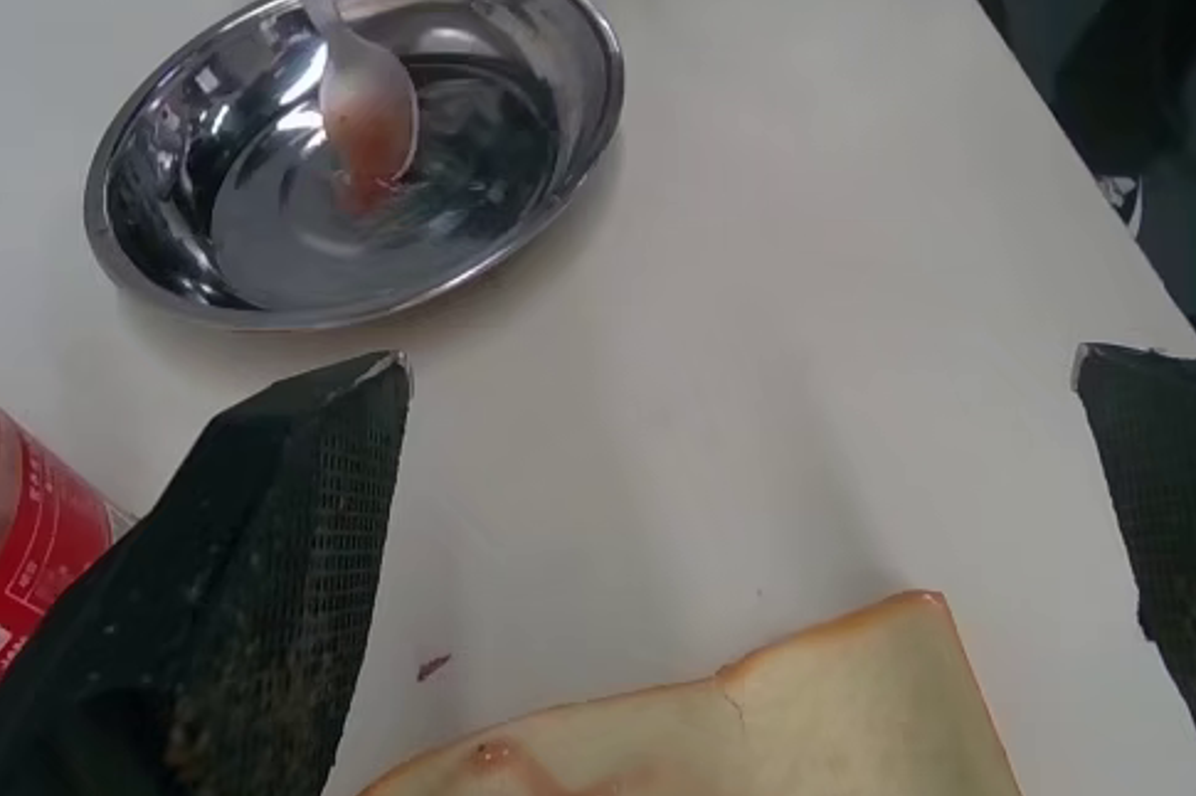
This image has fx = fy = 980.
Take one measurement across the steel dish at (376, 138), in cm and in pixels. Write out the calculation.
True size ~ 14.2 cm
Opposite edges: (91, 238), (619, 54)
Apparent size = sqrt((619 - 91)**2 + (238 - 54)**2) = 559 px
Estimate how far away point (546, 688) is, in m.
0.185
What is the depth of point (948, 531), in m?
0.192
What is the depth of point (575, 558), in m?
0.199
